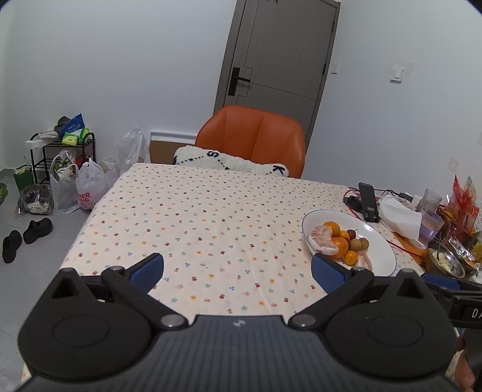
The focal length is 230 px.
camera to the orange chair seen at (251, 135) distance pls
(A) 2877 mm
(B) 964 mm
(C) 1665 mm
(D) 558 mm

(B)

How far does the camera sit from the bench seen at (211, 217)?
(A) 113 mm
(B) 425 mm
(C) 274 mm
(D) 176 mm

(B)

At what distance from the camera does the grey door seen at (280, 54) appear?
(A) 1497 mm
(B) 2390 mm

(A)

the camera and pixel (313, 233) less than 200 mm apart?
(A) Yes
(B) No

(B)

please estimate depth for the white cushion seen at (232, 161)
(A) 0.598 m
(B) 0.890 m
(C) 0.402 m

(B)

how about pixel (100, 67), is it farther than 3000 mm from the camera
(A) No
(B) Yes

(A)

